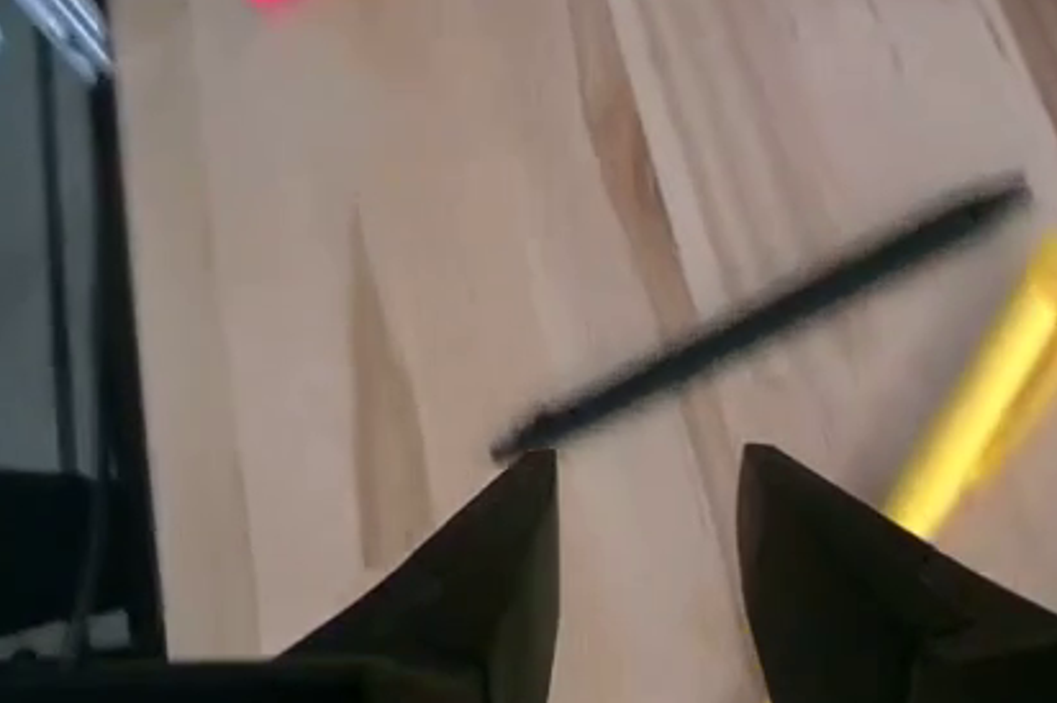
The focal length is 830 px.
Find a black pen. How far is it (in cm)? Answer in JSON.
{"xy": [963, 219], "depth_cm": 17.7}
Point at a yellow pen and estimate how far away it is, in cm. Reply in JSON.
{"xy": [1014, 378], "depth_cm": 16.5}
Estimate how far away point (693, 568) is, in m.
0.202
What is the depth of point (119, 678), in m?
0.034
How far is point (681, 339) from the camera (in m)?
0.211
